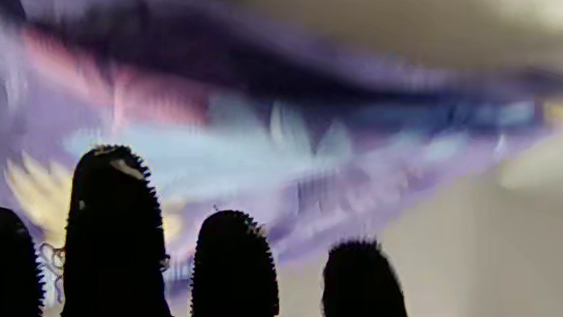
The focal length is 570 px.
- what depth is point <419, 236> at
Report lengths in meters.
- 0.703 m, roughly.
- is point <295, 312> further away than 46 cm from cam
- yes
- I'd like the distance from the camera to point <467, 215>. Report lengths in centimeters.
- About 72.8 cm from the camera.
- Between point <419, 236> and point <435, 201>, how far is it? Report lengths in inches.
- 2.2 in
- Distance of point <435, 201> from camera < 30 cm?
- no
